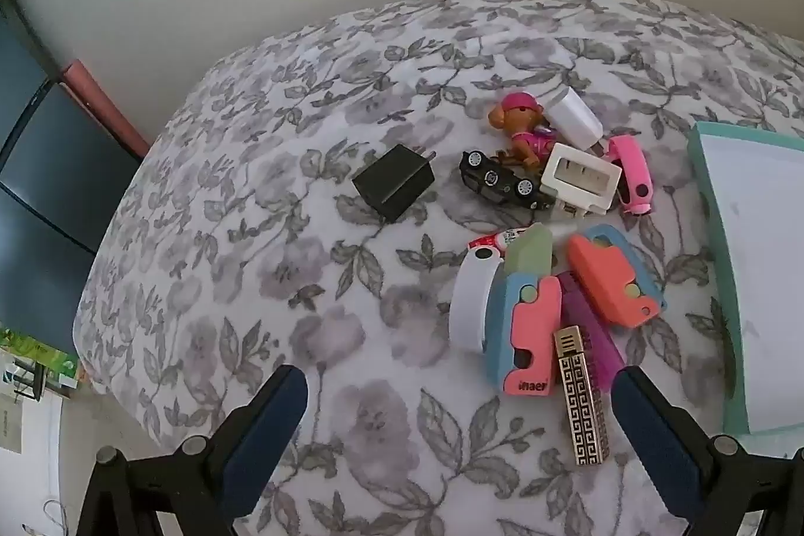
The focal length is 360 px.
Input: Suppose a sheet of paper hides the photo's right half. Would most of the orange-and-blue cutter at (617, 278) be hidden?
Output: Yes.
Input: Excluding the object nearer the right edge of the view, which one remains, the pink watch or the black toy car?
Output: The black toy car.
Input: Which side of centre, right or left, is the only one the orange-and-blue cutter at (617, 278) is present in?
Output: Right.
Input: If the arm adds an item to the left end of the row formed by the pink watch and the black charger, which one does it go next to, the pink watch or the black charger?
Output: The black charger.
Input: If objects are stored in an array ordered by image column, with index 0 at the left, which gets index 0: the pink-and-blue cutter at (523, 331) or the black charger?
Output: The black charger.
